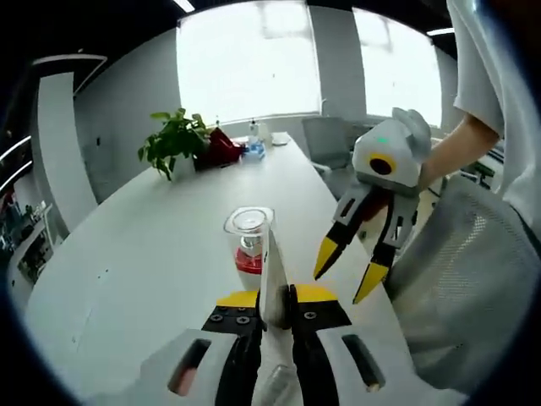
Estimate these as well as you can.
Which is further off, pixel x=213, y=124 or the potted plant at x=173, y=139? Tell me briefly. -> Looks like pixel x=213, y=124.
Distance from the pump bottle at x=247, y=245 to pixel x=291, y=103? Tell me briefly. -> That's roughly 227.4 centimeters.
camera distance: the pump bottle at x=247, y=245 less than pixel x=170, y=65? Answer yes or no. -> Yes
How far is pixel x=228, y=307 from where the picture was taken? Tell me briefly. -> Somewhere near 7.9 centimeters.
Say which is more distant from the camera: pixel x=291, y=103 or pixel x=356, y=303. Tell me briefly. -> Pixel x=291, y=103 lies farther out.
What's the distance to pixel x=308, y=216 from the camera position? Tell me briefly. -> Roughly 42.3 centimeters from the viewpoint.
